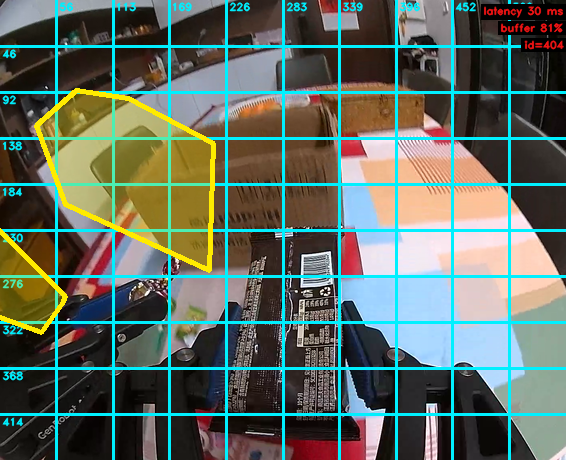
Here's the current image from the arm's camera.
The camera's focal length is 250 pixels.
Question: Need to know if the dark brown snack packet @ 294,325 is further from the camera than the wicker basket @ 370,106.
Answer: No.

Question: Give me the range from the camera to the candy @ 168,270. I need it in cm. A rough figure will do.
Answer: About 15 cm.

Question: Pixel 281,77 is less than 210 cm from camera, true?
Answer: Yes.

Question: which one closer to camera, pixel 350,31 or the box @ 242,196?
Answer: The nearer one is the box @ 242,196.

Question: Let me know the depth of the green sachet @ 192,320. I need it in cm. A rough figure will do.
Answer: It's 26 cm away.

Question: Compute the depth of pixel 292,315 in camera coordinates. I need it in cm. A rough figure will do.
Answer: The depth is 11 cm.

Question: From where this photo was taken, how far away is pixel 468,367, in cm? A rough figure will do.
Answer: Close to 6 cm.

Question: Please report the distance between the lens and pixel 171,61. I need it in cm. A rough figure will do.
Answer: Estimated at 181 cm.

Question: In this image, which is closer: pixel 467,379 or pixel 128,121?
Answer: Pixel 467,379 sits closer.

